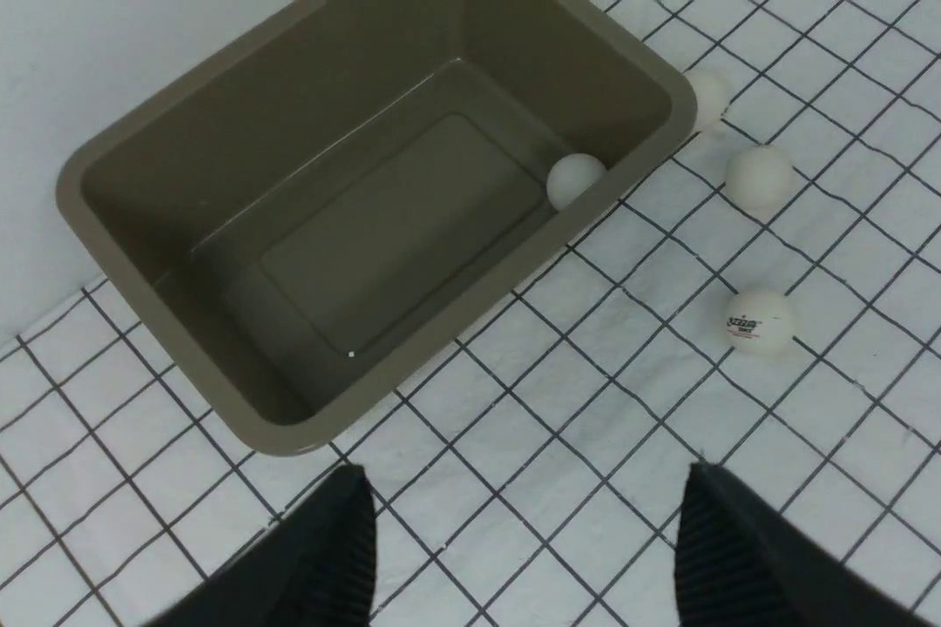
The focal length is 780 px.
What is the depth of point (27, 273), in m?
0.477
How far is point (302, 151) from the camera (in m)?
0.535
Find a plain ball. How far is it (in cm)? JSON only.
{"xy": [578, 171], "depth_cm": 49.4}
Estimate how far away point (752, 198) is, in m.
0.507
